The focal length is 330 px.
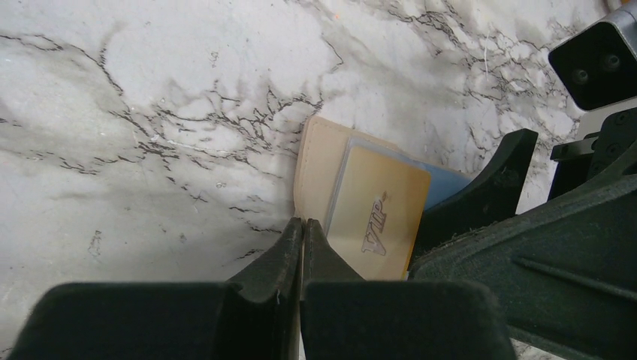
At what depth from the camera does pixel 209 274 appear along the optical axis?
13.9 centimetres

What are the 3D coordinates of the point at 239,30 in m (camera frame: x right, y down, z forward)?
(-0.037, -0.069, 0.145)

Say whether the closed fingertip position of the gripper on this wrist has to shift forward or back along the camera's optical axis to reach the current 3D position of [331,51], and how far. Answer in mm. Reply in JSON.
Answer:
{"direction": "forward", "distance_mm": 23}

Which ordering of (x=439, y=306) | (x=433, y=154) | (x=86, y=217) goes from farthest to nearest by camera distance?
1. (x=433, y=154)
2. (x=86, y=217)
3. (x=439, y=306)

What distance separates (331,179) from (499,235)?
3.03 inches

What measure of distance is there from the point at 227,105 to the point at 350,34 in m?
0.083

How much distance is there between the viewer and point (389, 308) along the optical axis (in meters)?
0.032

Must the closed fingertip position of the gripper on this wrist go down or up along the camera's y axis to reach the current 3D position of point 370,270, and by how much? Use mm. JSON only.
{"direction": "down", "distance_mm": 26}

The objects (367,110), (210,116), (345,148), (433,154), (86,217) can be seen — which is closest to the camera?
(86,217)

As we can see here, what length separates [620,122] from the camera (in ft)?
0.472

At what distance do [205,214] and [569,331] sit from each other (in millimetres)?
138

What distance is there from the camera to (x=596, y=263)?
0.339 feet

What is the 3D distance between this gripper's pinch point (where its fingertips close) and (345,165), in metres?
0.035

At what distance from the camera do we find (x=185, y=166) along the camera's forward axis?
0.438 feet

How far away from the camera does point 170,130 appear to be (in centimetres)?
13.0

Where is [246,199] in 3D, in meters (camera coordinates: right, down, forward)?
(-0.034, 0.007, 0.147)

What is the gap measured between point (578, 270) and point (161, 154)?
154 mm

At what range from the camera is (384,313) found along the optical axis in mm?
32

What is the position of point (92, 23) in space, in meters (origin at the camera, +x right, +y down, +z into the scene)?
(-0.083, -0.058, 0.116)

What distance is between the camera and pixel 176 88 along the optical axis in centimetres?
13.2

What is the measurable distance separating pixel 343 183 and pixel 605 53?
0.482 feet

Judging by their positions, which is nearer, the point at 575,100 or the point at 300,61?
the point at 300,61

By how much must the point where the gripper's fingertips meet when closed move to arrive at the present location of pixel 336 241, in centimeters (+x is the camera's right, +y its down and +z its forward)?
(1.4, 1.0, 1.0)

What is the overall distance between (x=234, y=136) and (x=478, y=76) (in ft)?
0.641

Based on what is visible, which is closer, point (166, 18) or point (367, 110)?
point (166, 18)

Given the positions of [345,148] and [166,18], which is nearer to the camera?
[166,18]

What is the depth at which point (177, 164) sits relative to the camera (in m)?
0.132
